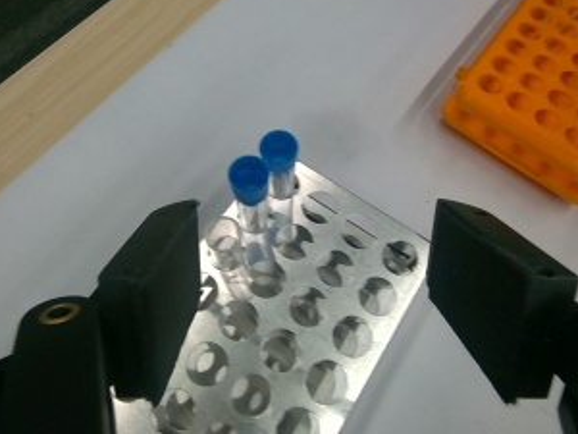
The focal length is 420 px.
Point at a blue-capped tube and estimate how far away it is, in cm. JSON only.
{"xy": [247, 168], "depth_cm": 16.9}
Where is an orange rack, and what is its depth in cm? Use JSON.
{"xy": [557, 101], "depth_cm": 29.8}
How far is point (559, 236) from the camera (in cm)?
30.0
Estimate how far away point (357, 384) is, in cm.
18.4
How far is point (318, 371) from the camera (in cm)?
18.7
